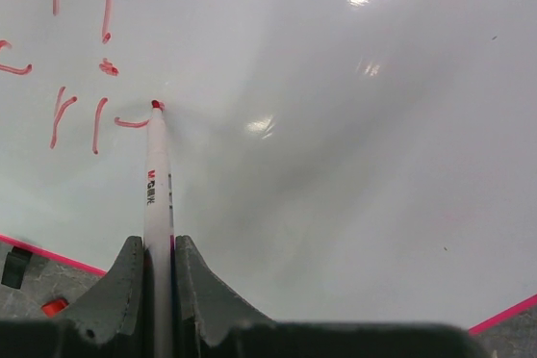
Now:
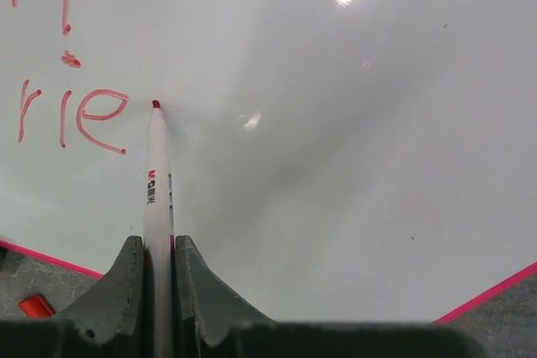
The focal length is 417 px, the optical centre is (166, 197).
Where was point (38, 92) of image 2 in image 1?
[74, 99]
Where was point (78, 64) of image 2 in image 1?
[115, 72]
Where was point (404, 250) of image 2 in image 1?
[436, 263]
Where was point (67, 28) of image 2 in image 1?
[107, 36]
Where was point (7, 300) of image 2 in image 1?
[30, 303]
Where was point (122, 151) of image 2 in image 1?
hidden
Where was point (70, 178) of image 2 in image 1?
[100, 184]
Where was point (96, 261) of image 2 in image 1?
hidden
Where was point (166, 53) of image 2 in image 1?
[204, 63]
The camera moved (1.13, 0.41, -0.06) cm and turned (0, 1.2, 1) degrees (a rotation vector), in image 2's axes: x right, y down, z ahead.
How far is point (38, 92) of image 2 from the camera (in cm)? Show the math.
In image 1: (74, 99)
Lens distortion: small
Without the rotation = (74, 99) rotated by (0, -1.2, -1) degrees = (63, 100)
Shift in x = 63 - 38 = 25 px
Pixels from centre = 63 - 166 = -103 px
Depth = (focal length * move right - pixels from centre * move ahead) / shift = (417 * 1.13 - (-103) * (-0.06)) / 25 = (471.21 - 6.18) / 25 = 465.03 / 25 = 18.6 cm
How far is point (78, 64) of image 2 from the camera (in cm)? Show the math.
In image 1: (115, 72)
Lens distortion: small
Without the rotation = (115, 72) rotated by (0, -1.2, -1) degrees = (104, 73)
Shift in x = 104 - 78 = 26 px
Pixels from centre = 104 - 166 = -62 px
Depth = (focal length * move right - pixels from centre * move ahead) / shift = (417 * 1.13 - (-62) * (-0.06)) / 26 = (471.21 - 3.72) / 26 = 467.49 / 26 = 18.0 cm
